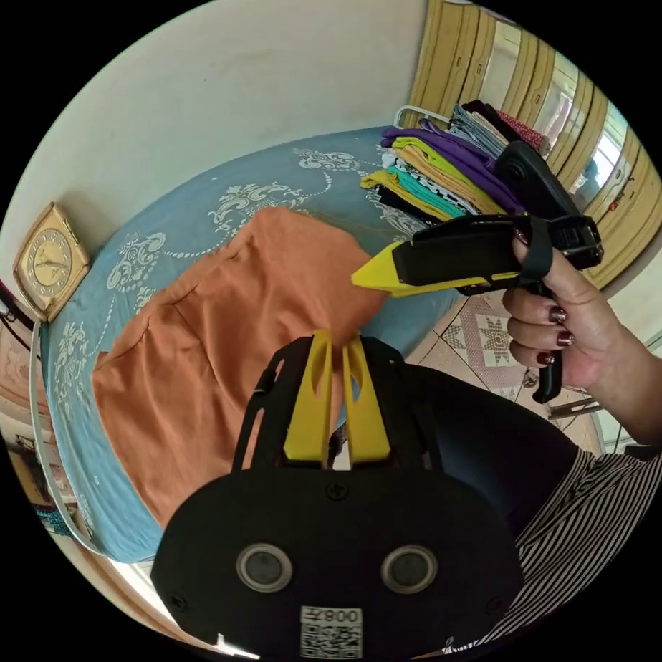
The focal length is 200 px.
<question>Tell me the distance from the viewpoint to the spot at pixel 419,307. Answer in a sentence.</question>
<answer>The spot at pixel 419,307 appears at a camera distance of 15.4 inches.</answer>
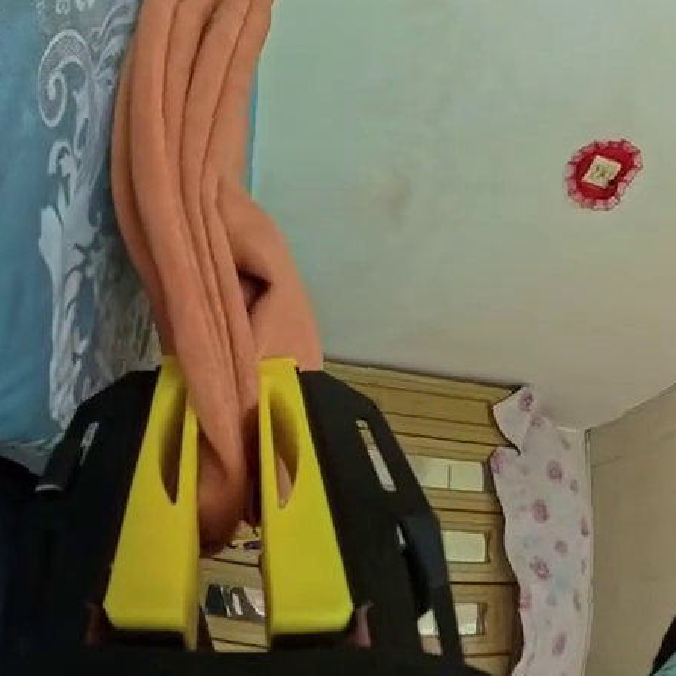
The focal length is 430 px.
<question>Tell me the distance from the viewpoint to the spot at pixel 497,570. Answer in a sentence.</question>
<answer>The spot at pixel 497,570 appears at a camera distance of 84.5 inches.</answer>
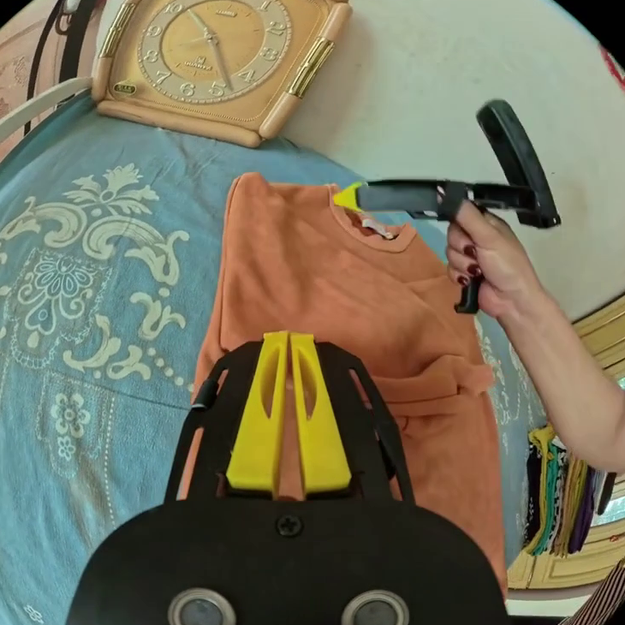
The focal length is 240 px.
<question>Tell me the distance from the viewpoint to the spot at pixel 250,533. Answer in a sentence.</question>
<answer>The spot at pixel 250,533 appears at a camera distance of 1.5 inches.</answer>
